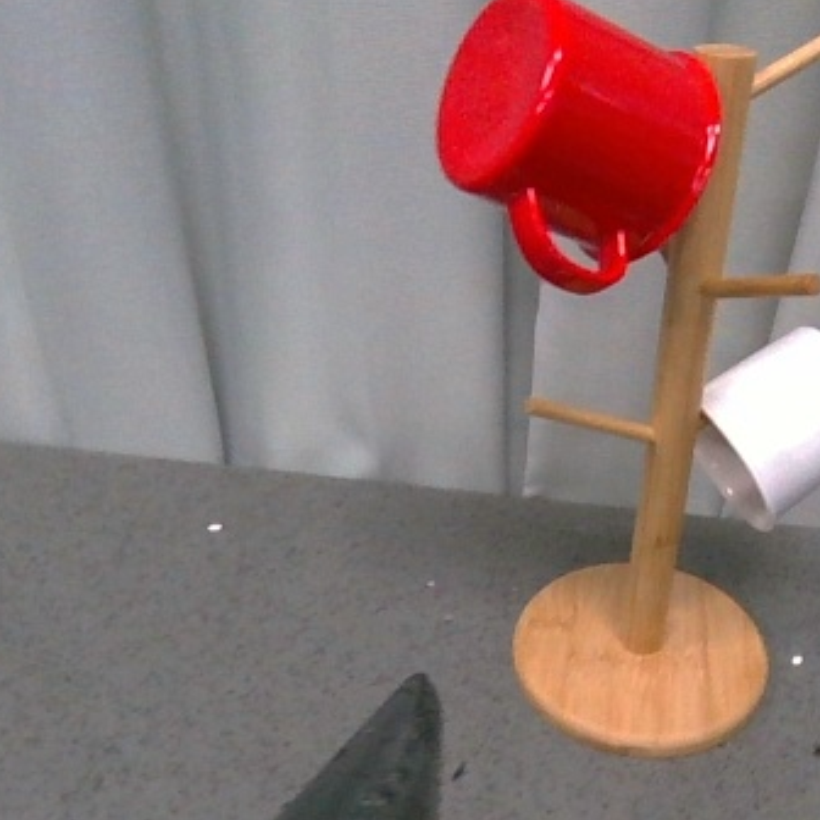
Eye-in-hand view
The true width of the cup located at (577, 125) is 9.0 cm.
